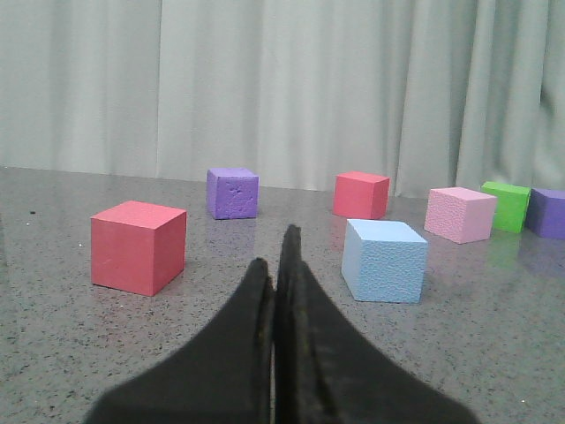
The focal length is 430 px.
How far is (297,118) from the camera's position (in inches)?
30.73

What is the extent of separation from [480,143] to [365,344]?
797mm

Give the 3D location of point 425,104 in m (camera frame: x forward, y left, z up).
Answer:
(0.763, -0.250, 0.154)

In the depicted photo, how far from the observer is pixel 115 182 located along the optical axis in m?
0.741

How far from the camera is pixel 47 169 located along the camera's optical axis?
0.798m

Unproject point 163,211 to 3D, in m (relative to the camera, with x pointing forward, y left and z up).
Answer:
(0.398, 0.110, -0.018)

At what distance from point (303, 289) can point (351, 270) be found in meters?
0.325

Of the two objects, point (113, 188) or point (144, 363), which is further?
point (113, 188)

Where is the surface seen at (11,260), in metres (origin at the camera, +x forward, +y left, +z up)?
(0.419, 0.260, -0.065)

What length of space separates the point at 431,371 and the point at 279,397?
0.248 meters

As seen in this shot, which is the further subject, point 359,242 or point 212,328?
point 359,242

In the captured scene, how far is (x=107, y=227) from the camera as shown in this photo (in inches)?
14.35

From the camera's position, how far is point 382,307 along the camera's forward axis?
38.3 cm

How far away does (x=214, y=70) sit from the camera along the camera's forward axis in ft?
2.499

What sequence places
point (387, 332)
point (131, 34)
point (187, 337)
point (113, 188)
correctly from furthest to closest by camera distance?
1. point (131, 34)
2. point (113, 188)
3. point (387, 332)
4. point (187, 337)

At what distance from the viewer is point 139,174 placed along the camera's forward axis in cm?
80.3

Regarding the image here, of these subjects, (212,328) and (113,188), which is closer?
(212,328)

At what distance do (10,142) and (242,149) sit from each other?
1.374ft

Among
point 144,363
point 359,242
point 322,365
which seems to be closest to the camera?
point 322,365

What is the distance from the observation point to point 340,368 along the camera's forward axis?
0.208ft

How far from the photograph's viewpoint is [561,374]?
0.307m

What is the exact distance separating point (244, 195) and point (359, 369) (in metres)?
0.532

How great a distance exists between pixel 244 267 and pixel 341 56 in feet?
1.527
